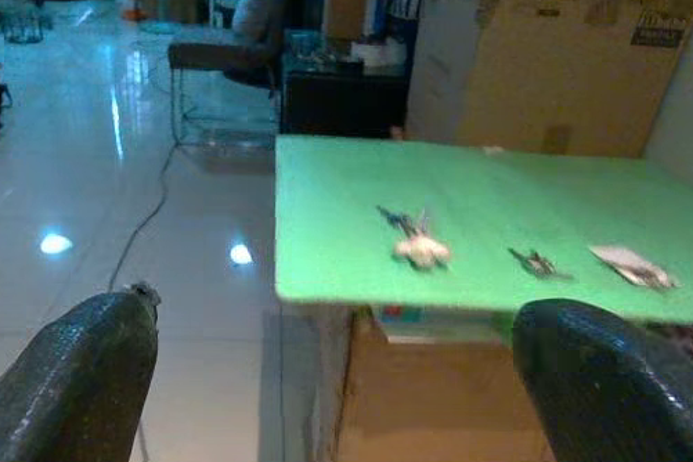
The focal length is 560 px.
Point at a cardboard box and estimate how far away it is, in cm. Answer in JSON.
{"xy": [558, 67], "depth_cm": 85.3}
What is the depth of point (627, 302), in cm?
53.6
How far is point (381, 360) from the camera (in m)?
0.60
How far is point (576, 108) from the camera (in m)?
0.89
